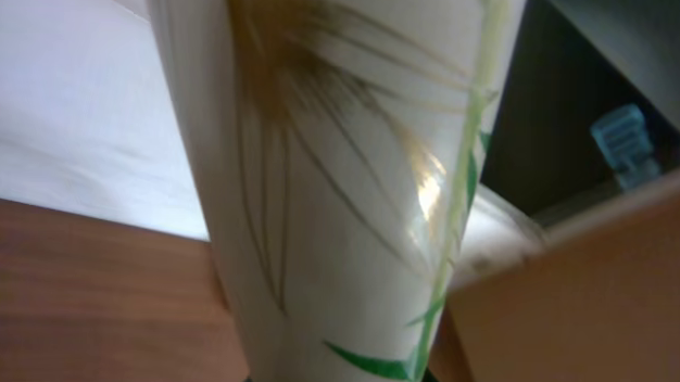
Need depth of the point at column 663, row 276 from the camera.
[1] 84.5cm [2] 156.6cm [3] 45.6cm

[1]

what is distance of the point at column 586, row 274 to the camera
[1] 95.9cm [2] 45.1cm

[1]

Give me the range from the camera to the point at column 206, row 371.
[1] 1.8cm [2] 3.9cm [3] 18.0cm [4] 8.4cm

[4]

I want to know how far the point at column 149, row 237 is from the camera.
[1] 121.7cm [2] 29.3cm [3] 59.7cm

[3]

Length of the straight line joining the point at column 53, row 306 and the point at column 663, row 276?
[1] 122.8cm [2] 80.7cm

[1]

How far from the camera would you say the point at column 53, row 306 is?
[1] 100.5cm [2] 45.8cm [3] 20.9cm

[2]

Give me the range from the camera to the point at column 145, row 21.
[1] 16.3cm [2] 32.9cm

[2]

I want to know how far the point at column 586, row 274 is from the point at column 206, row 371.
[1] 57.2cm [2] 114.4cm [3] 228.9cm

[2]

